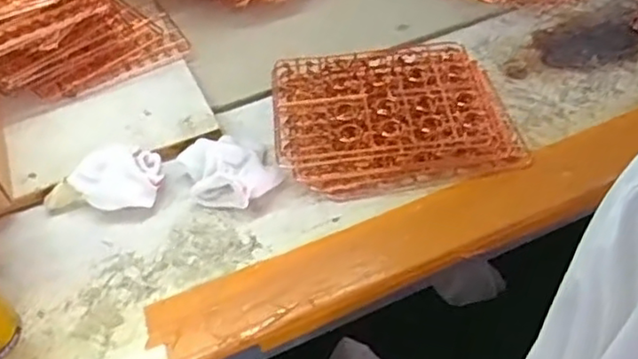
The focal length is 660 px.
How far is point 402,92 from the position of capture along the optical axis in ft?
2.338

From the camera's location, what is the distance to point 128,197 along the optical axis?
0.666m

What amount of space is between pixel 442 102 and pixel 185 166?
281 mm

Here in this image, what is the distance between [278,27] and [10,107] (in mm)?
341

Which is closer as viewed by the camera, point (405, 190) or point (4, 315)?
point (4, 315)

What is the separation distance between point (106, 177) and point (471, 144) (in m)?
0.373

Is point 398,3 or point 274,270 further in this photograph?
point 398,3

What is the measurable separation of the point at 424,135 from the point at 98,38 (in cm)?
41.9

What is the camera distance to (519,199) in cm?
65.9

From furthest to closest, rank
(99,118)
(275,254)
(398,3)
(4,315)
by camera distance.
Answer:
(398,3), (99,118), (275,254), (4,315)

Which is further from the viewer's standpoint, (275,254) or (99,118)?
(99,118)

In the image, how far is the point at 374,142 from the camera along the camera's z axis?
2.223 feet

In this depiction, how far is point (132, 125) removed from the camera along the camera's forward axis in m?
0.734

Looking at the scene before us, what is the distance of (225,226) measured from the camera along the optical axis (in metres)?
0.662

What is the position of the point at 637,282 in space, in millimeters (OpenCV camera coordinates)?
(143, 46, 292)

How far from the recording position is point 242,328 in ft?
1.936

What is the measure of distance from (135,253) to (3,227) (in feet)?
0.478

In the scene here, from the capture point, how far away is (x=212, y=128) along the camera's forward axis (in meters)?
0.729

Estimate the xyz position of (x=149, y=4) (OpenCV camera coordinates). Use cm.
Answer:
(-22.3, -23.1, 87.1)

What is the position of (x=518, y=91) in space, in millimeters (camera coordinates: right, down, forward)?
(230, -101, 753)

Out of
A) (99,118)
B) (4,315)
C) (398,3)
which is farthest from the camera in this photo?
(398,3)

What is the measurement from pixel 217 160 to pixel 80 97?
0.685 feet

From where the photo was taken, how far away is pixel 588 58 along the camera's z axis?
0.775 metres
